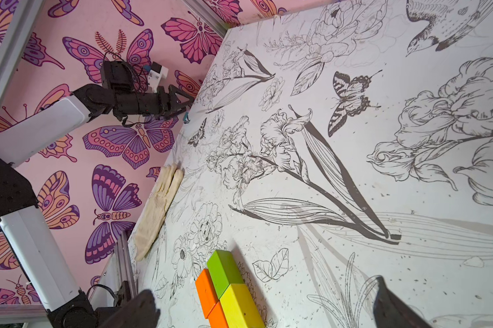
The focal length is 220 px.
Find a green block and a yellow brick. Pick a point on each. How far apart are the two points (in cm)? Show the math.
Green block: at (223, 268), depth: about 32.5 cm
Yellow brick: at (245, 322), depth: about 26.8 cm
Gap in the image plane: about 5.3 cm
Depth gap = 32.5 - 26.8 = 5.7 cm
Straight-line distance = sqrt(gap in the image plane^2 + depth gap^2) = sqrt(5.3^2 + 5.7^2) = 7.8 cm
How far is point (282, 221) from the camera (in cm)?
31.2
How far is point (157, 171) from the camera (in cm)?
78.3
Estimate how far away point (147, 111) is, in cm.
61.6
